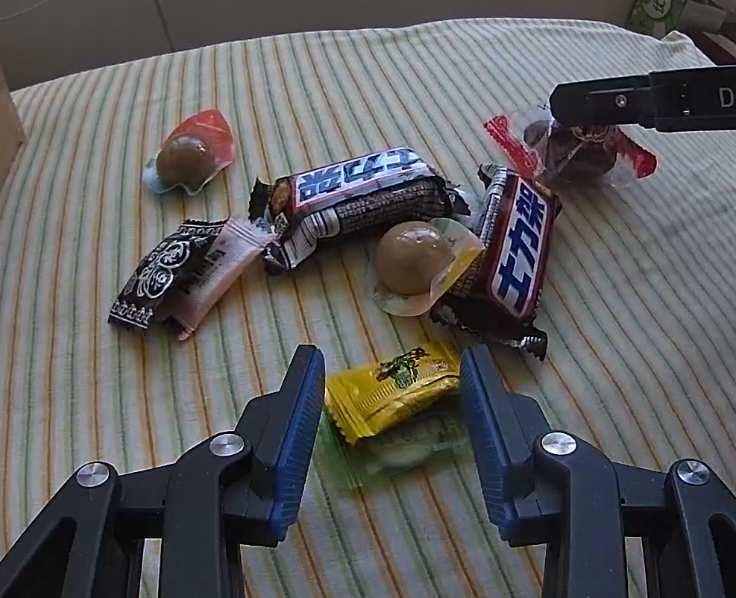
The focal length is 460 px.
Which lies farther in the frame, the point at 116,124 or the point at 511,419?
the point at 116,124

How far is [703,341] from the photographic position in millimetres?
155

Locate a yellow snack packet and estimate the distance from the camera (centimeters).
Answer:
(394,390), 12.9 centimeters

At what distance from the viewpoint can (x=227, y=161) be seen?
18.4 centimetres

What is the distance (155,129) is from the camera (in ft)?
0.648

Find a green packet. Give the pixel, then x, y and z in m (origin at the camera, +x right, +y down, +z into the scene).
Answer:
(406, 453), at (0.010, 0.044, 0.125)

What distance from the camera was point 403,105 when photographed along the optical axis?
22.4cm

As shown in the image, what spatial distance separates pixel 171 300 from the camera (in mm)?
147

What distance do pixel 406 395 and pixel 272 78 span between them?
0.189m

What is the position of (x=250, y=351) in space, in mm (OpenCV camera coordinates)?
(-38, 17, 144)

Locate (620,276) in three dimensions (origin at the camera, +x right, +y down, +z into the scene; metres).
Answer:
(0.107, -0.007, 0.174)

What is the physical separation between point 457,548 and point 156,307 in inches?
4.71

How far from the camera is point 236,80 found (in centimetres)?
22.4

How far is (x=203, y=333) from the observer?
0.479ft

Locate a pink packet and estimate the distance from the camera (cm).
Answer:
(220, 273), 15.0 cm

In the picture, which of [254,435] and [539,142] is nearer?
[254,435]

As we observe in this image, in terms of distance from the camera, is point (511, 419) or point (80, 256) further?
point (80, 256)

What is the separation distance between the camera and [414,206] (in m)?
0.164

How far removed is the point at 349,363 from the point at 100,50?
600 mm

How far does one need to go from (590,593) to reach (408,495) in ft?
0.260
